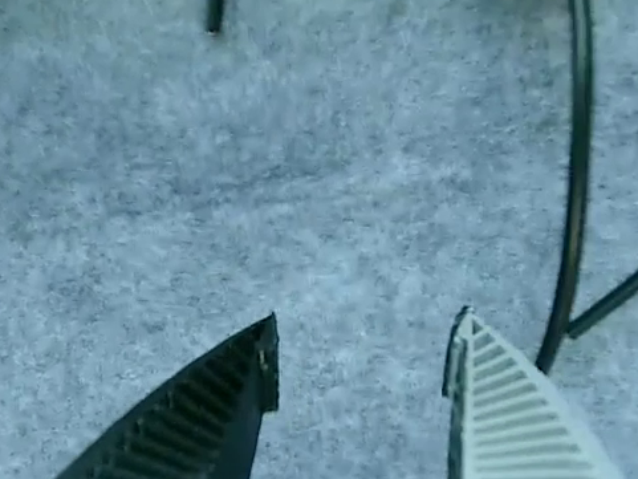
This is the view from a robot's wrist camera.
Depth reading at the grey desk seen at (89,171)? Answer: ~196mm
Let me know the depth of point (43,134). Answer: ~195mm
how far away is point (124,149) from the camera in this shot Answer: ~194mm
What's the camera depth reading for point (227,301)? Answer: ~192mm
